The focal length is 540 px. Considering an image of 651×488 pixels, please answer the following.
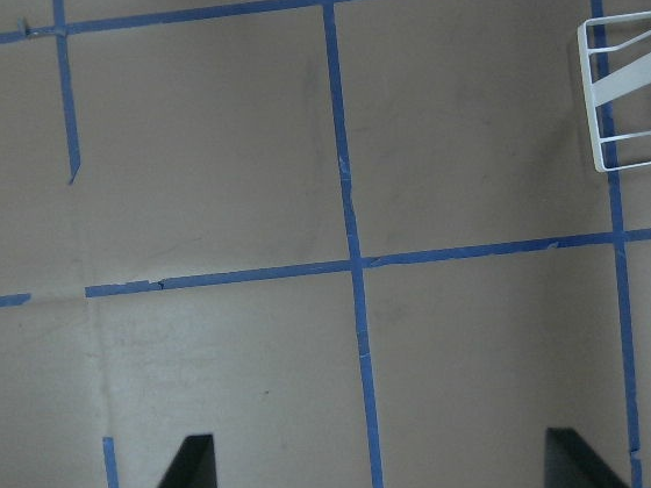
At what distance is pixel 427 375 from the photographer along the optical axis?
1.610ft

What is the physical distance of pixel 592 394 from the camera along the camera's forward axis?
485 millimetres

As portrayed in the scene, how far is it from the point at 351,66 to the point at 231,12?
0.118m

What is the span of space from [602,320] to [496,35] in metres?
0.273

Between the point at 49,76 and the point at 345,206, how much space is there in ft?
0.966

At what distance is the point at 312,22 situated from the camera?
1.597ft

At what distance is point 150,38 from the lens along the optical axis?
493 millimetres

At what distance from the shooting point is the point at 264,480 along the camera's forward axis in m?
0.499

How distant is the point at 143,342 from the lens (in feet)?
1.641

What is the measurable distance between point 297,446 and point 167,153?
0.293 meters

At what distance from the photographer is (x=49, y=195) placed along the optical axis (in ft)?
1.639

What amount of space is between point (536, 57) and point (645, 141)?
0.404ft

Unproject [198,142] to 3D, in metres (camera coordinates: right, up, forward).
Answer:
(-0.115, 0.092, 0.494)

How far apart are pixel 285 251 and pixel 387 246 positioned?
9.3 cm

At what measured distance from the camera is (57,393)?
50.4cm

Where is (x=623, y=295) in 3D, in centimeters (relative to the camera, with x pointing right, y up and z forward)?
(26.9, -4.7, 48.2)

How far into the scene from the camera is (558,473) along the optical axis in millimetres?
134

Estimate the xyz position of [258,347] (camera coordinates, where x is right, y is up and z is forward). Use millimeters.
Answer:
(-61, -95, 496)
